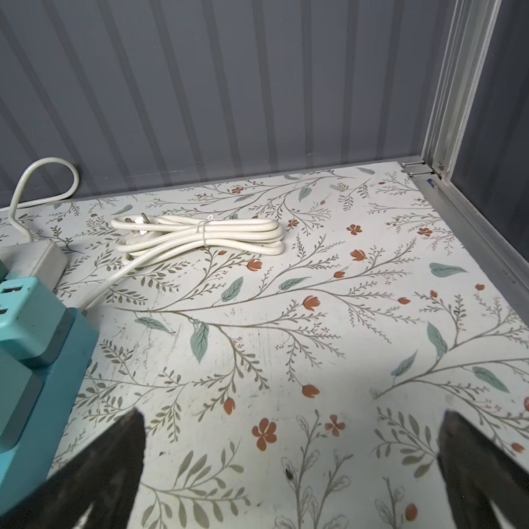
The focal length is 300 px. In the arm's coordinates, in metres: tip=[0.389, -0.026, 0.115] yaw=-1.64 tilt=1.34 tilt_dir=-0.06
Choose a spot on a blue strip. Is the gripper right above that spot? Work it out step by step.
Blue strip: at (63, 379)
Where the gripper would land: (299, 513)
Gap right in the image ≈ -0.164 m
Gap up in the image ≈ 0.071 m
Image right, in the arm's axes = (cos(yaw), sin(yaw)) = (cos(-1.64), sin(-1.64)) = (-0.069, -0.998)
Image up, in the arm's axes = (-sin(yaw), cos(yaw)) = (0.998, -0.069)
Move = gap right * image right + gap up * image up = -0.164 * (-0.069, -0.998) + 0.071 * (0.998, -0.069) = (0.082, 0.159) m
Target = tip + move = (0.389, -0.026) + (0.082, 0.159) = (0.471, 0.133) m
Distance to move = sqrt(0.082^2 + 0.159^2) = 0.179 m
Lined up (within 0.02 m)? 0.179 >= 0.02, so no
